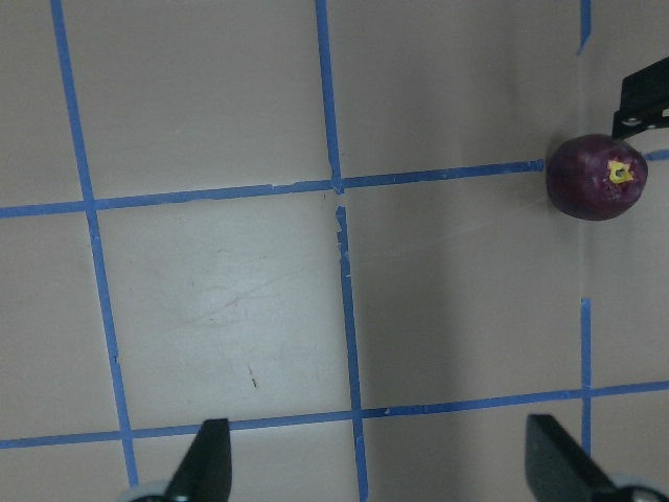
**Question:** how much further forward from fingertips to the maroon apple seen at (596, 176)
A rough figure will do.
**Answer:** 10 inches

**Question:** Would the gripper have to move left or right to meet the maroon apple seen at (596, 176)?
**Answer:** right

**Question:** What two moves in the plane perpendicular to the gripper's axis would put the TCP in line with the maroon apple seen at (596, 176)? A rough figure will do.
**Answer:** right 8 inches, up 4 inches

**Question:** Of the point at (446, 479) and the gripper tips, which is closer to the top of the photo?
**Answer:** the gripper tips

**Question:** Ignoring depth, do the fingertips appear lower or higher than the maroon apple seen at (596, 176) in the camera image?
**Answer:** lower

